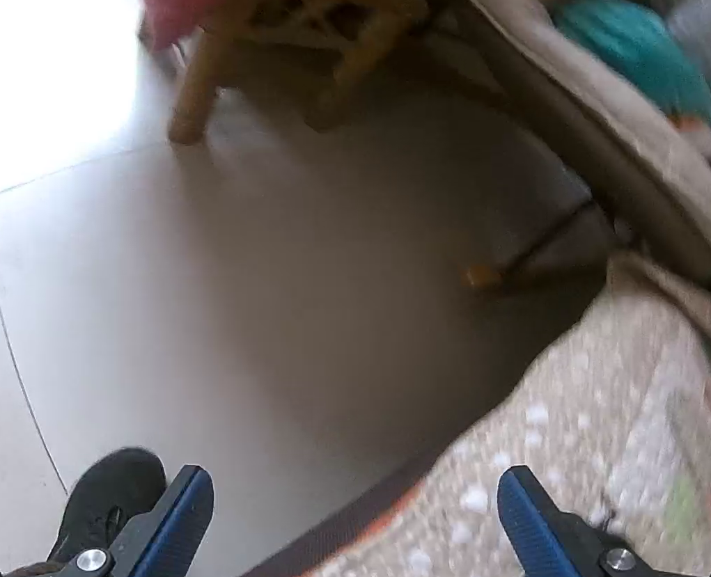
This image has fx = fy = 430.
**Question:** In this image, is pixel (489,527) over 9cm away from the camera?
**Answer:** yep

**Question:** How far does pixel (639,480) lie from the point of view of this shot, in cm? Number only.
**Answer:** 24.0

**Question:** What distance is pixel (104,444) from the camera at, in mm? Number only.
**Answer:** 376

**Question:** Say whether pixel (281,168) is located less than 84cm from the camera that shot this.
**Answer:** yep

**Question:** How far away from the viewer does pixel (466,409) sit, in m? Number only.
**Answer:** 0.625

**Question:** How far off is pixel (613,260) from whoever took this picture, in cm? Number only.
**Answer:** 47.7

